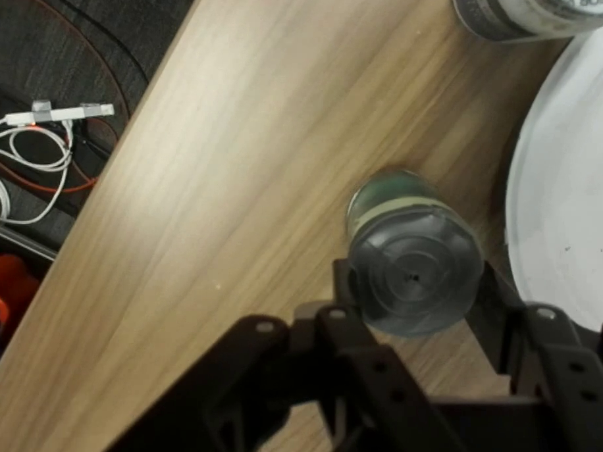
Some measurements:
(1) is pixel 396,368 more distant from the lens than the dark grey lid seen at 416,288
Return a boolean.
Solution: False
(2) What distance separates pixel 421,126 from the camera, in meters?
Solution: Pixel 421,126 sits about 0.209 m away.
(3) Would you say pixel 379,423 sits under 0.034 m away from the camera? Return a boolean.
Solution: False
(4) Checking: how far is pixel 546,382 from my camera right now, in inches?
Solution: 3.6 in or so.
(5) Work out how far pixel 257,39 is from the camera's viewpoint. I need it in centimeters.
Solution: Looks like 20.4 cm.
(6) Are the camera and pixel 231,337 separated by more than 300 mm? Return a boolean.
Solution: False
